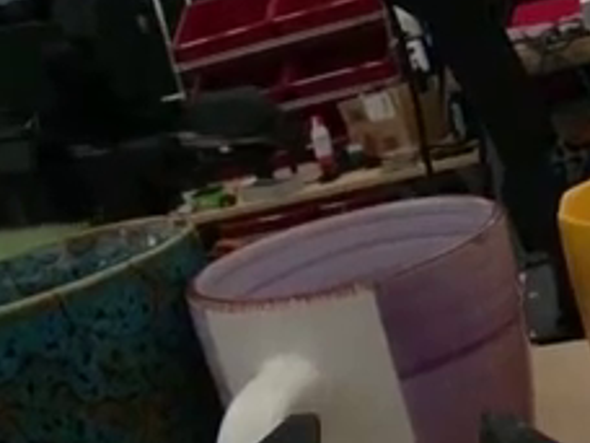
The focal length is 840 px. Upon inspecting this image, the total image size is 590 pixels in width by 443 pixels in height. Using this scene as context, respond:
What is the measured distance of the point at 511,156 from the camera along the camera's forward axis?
71.1 cm

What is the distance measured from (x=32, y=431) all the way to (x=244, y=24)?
13.634 ft

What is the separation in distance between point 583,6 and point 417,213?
2757 mm

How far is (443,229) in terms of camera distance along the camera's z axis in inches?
9.66

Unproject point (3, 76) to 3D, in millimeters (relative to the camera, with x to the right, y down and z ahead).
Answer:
(-124, -61, 375)

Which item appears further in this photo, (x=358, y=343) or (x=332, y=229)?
(x=332, y=229)

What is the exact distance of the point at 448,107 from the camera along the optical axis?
3.22m

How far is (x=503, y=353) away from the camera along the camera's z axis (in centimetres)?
20.4

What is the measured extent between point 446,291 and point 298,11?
13.018 ft

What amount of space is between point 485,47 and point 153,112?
35.8 cm

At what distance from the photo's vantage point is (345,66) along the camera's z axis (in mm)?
3950

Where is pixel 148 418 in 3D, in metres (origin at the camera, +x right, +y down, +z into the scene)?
(-0.040, 0.054, 0.228)

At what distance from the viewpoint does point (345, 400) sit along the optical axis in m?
0.19

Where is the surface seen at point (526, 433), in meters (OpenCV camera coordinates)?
(0.027, 0.025, 0.095)

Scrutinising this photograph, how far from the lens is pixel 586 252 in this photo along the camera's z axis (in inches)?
8.07

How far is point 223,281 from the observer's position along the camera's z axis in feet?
0.79

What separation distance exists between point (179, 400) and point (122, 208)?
184mm

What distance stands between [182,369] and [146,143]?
0.17 meters

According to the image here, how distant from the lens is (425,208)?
0.830 feet
